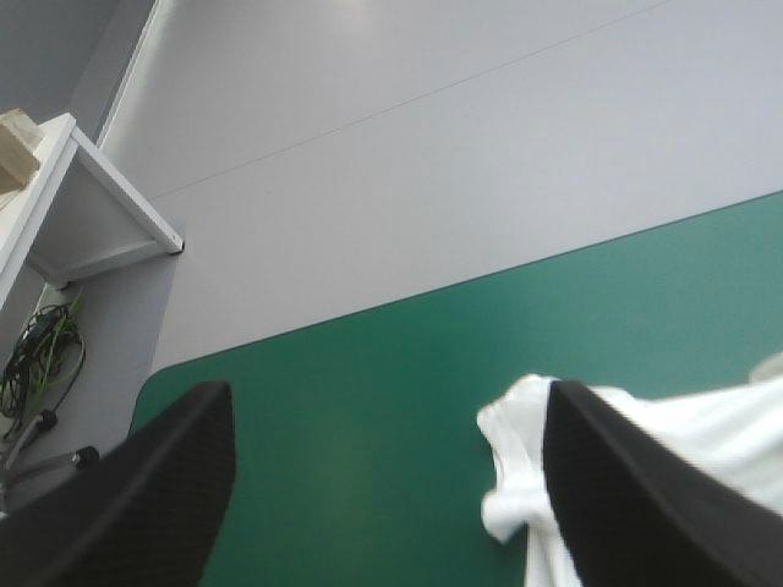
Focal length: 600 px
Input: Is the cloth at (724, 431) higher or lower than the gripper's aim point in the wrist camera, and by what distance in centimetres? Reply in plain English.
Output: That's 16.6 cm down, gripper frame.
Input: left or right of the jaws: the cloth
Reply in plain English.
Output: My answer: right.
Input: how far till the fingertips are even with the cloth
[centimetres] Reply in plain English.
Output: 22.2 cm ahead.
